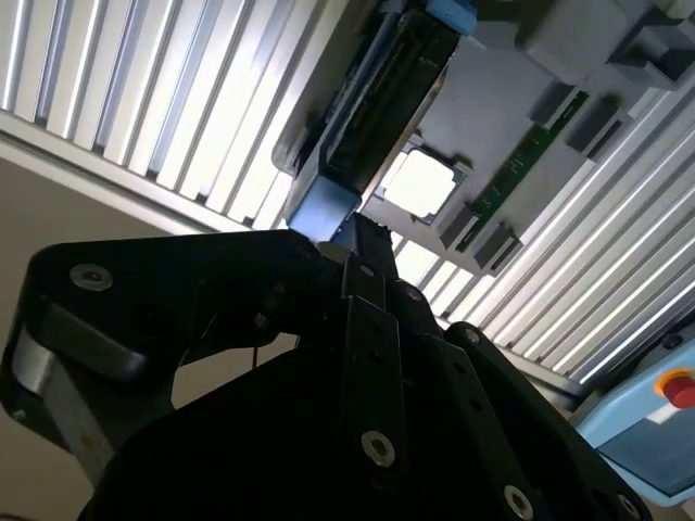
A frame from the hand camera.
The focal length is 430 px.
distance camera the spot at pixel column 112, row 277
[A] 5.0 cm [B] 3.4 cm [C] 2.4 cm [D] 7.3 cm
[D] 7.3 cm

I'm trying to figure out how much farther back the spot at pixel column 534, row 79 is than the spot at pixel column 389, row 428. Any idea?
[A] 48.9 cm [B] 107.2 cm [C] 22.3 cm
[C] 22.3 cm

Which one is closer to the lens, the spot at pixel column 316, row 198 or the spot at pixel column 662, row 370, in this image?
[A] the spot at pixel column 662, row 370 [B] the spot at pixel column 316, row 198
[B] the spot at pixel column 316, row 198

